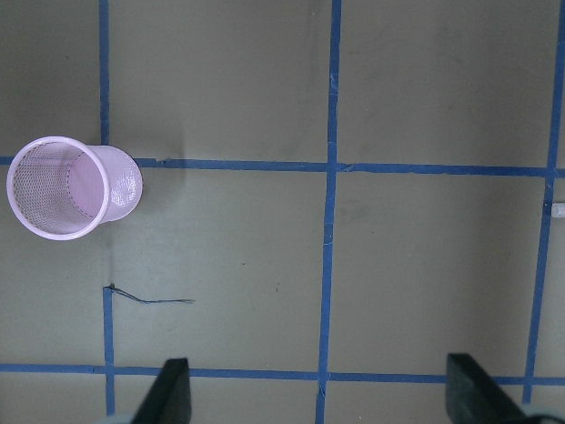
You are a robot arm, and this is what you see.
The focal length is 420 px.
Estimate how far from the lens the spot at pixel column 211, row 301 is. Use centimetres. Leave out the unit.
47.9

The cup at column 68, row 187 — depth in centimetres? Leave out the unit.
45.7

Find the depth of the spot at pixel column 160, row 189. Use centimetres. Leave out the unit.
46.5

